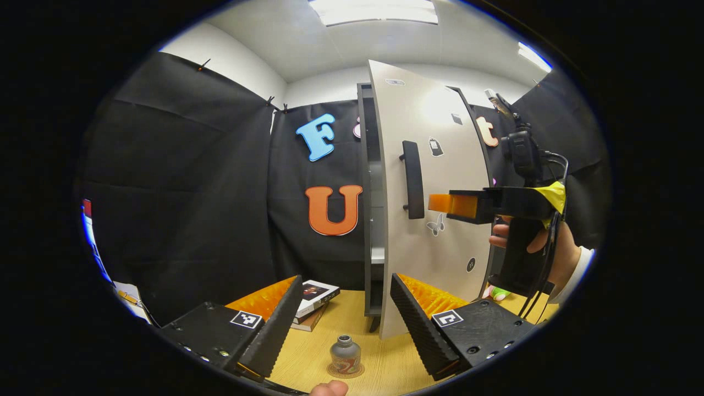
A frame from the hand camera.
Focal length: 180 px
> Can you tell if the surface at (248,302) is more than 4cm away from the camera? Answer in JSON.
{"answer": true}
> Can you tell if the surface at (336,324) is more than 70cm away from the camera? Answer in JSON.
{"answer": false}
> Can you tell if the surface at (295,94) is more than 70cm away from the camera? Answer in JSON.
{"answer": true}
> Can you tell if the surface at (231,300) is more than 30cm away from the camera? Answer in JSON.
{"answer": true}
> Can you tell if the surface at (302,182) is more than 200cm away from the camera? Answer in JSON.
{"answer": false}
> Can you tell if the surface at (479,174) is more than 19cm away from the camera? Answer in JSON.
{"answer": true}
